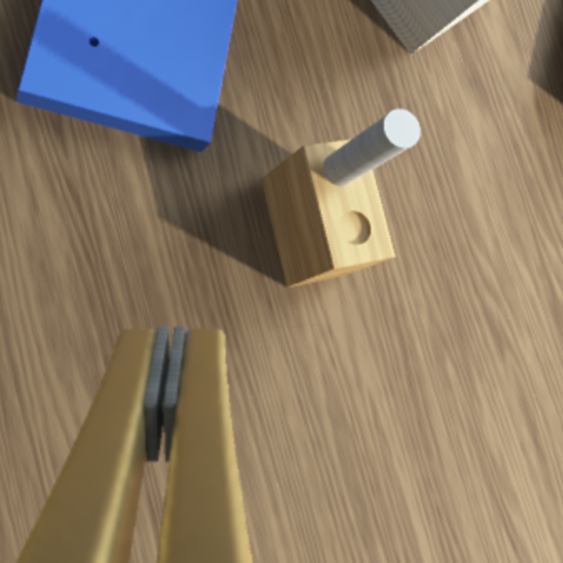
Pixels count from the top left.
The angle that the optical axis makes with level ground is 67 deg.
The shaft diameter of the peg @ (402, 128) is 1.7 cm.
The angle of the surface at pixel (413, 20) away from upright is 0 deg.
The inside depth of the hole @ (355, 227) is 0.3 cm.
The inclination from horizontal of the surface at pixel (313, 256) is 90 deg.
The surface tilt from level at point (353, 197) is 0 deg.
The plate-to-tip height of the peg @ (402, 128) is 6.2 cm.
